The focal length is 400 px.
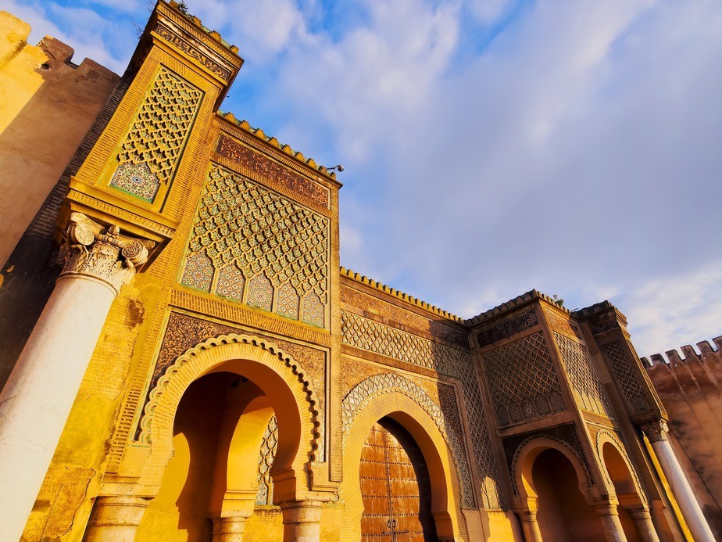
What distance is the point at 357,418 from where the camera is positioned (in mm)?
5414

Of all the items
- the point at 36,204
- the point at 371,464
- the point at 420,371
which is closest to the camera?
the point at 36,204

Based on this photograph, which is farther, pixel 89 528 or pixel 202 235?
pixel 202 235

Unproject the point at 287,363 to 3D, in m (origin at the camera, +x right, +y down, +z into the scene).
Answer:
(-0.69, 0.86, 3.75)

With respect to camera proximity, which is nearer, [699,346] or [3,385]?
[3,385]

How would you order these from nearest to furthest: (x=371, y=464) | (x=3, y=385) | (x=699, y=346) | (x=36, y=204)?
(x=3, y=385), (x=36, y=204), (x=371, y=464), (x=699, y=346)

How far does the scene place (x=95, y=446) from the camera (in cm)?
238

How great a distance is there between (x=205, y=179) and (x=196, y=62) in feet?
3.78

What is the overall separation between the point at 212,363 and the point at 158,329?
508 millimetres

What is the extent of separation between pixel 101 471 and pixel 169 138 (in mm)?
2586

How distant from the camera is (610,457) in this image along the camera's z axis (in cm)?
714

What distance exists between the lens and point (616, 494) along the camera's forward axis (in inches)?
260

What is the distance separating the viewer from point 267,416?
15.2 ft

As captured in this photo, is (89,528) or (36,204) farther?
(36,204)

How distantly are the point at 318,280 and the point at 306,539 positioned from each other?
243cm

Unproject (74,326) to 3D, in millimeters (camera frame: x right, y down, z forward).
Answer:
(-1626, 315, 2291)

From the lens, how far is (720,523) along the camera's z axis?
8.46m

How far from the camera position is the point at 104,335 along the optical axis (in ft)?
8.79

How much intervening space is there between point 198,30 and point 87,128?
1483 mm

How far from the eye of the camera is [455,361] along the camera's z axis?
7.57m

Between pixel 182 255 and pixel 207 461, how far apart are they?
2.47m

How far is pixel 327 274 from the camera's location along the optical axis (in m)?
4.69

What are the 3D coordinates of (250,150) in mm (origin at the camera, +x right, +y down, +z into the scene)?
(-1308, -1424, 4773)
